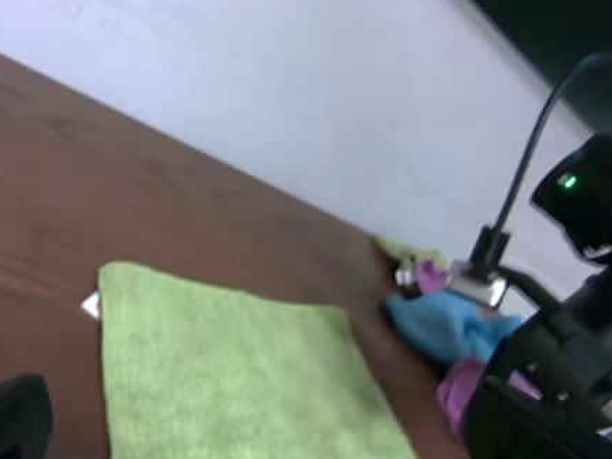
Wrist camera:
the depth at the surface at 426,187? 0.884m
Now find how far the surface at 426,187 is from the surface at 70,244. 0.679m
Tell me the distance from the viewpoint to the surface at 223,87. 0.632m
Tell me if the surface at 70,244 is nearer to the camera than 0.17m. no
Which is nearer to us in this shot, the surface at 275,70 or the surface at 79,235? the surface at 79,235
Roughly how far is the surface at 520,117 from the surface at 275,70 in the actual scene? 0.473m
I'd like the distance from the camera to the surface at 535,233. 1.028m
